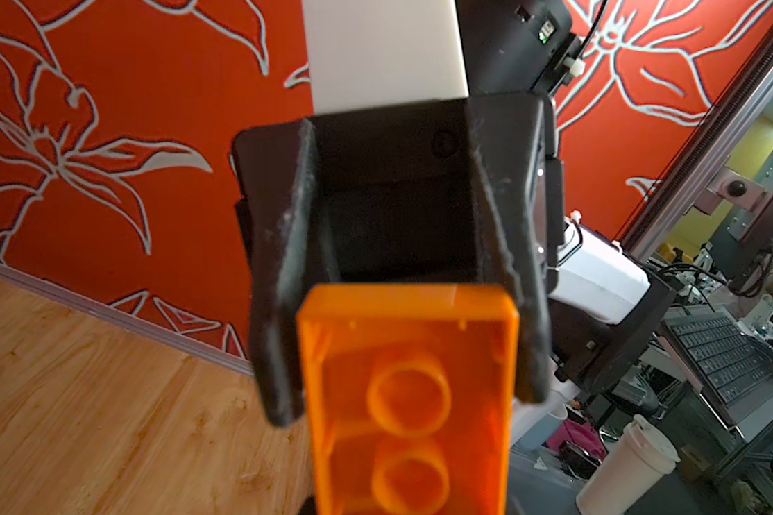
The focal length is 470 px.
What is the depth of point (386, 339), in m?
0.074
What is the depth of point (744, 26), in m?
0.632
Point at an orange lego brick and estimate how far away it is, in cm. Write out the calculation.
Location: (409, 352)
Edge pixels: (314, 460), (508, 460)
Size in pixels = 508 − 314 = 194 px
Real size ≈ 3.3 cm
Distance from the camera = focal length × real size ÷ size in pixels = 470 × 3.3 ÷ 194 = 8.0 cm
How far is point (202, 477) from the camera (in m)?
0.545
